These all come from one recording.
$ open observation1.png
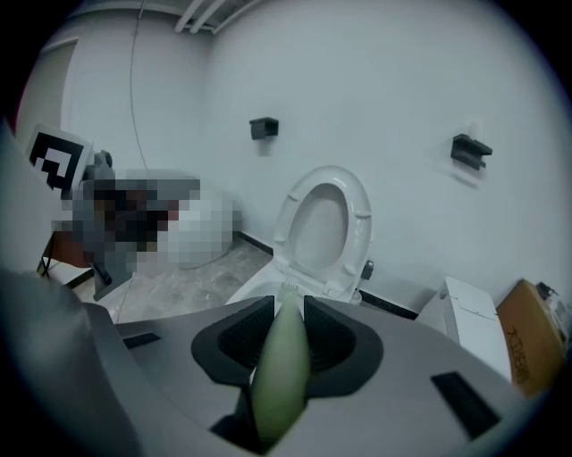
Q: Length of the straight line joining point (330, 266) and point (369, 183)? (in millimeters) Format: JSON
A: {"answer_mm": 474}
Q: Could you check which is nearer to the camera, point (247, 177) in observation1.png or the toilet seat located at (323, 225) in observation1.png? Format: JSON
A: {"answer": "toilet seat located at (323, 225) in observation1.png"}
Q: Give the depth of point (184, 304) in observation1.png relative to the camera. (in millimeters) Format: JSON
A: {"answer_mm": 708}
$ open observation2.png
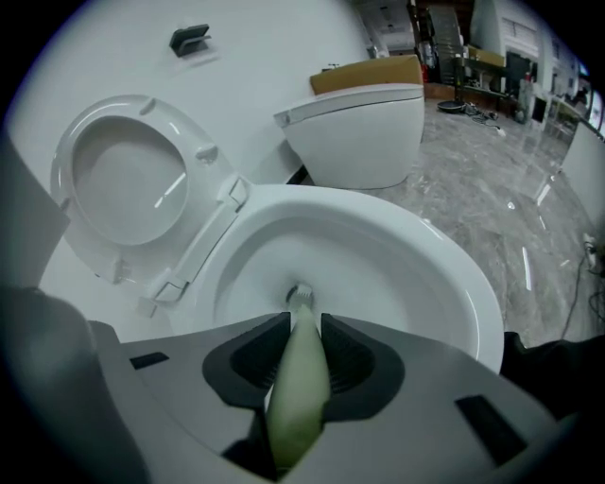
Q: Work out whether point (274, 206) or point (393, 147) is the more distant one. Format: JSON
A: {"answer": "point (393, 147)"}
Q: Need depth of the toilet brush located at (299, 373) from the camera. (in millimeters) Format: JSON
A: {"answer_mm": 65}
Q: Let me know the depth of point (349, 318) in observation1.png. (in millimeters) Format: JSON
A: {"answer_mm": 65}
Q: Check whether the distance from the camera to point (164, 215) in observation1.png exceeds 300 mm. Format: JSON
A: {"answer": false}
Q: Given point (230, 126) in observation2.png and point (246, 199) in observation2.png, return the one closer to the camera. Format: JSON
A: {"answer": "point (246, 199) in observation2.png"}
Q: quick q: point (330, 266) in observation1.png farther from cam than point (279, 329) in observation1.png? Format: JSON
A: {"answer": true}
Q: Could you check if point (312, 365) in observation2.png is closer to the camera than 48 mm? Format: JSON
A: {"answer": false}
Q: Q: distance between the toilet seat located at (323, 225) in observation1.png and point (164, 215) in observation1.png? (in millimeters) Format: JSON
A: {"answer_mm": 461}
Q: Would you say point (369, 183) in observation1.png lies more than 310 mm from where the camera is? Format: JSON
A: {"answer": true}
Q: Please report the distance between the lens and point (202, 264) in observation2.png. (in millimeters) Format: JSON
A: {"answer_mm": 246}
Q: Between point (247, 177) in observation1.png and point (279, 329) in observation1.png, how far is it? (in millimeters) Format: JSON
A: {"answer_mm": 1158}
